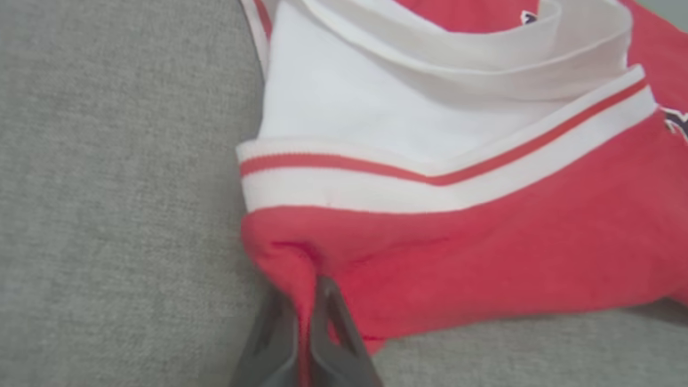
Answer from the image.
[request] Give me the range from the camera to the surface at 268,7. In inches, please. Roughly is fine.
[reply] 6 inches
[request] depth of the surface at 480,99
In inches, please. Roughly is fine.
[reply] 6 inches
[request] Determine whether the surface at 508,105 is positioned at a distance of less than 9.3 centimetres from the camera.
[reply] no
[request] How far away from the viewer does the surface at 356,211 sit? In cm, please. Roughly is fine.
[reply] 11 centimetres
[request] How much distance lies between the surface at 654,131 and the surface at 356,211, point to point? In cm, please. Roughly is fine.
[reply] 14 centimetres
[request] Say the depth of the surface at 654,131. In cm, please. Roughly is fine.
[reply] 18 centimetres
